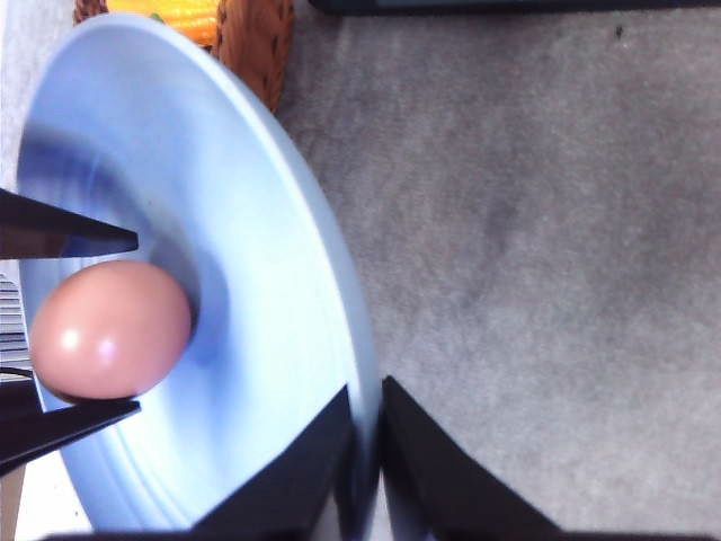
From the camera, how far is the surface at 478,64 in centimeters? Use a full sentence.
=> The distance between the lens and the surface at 478,64 is 23.4 centimetres.
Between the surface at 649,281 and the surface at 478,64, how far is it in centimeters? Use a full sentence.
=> The 3D distance between the surface at 478,64 and the surface at 649,281 comes to 12.1 centimetres.
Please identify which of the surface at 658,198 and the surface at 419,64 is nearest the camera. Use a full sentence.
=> For the surface at 658,198 versus the surface at 419,64, closer to the camera is the surface at 658,198.
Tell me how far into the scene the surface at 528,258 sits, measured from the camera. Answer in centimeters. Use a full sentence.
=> The depth at the surface at 528,258 is 21.4 centimetres.
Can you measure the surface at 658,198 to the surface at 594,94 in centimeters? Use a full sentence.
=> Going straight from the surface at 658,198 to the surface at 594,94 covers 4.9 centimetres.
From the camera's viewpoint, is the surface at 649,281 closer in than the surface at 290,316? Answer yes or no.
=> No
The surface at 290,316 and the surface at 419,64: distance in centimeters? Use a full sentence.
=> Measured in 3D, the distance from the surface at 290,316 to the surface at 419,64 is 16.7 centimetres.
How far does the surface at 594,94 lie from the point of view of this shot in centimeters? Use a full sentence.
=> In camera coordinates, the surface at 594,94 has a depth of 20.1 centimetres.
